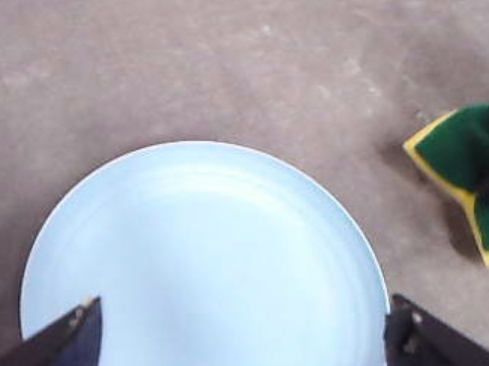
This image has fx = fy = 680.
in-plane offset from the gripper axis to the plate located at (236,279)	0.5 cm left, then 12.2 cm down.
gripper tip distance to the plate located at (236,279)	26.9 cm.
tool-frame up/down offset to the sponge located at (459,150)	6.6 cm down.
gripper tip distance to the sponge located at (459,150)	35.1 cm.
